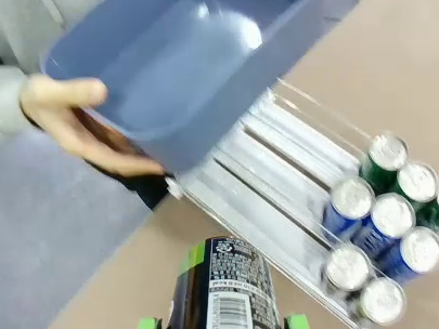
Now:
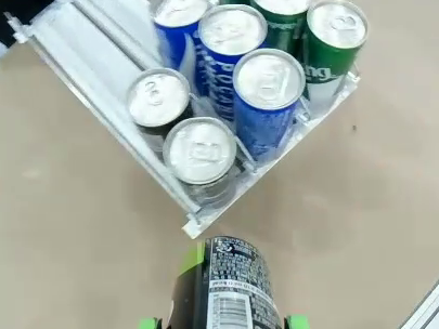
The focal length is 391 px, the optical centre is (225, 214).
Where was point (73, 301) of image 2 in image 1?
out of view
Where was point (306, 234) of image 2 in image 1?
out of view
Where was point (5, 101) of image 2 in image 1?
[176, 250]
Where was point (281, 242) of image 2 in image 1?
out of view
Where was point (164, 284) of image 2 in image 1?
out of view
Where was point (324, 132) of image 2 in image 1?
hidden
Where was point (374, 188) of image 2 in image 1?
out of view
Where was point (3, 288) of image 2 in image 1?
out of view
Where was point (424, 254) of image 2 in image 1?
out of view
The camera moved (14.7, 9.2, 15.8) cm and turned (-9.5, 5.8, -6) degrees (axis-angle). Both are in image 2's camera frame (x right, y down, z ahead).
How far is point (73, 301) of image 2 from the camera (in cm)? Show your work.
Match in image 1: out of view, so can't triangulate
Estimated depth ≈ 39.4 cm
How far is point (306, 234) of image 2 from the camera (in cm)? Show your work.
Match in image 1: out of view, so can't triangulate
Estimated depth ≈ 39.9 cm
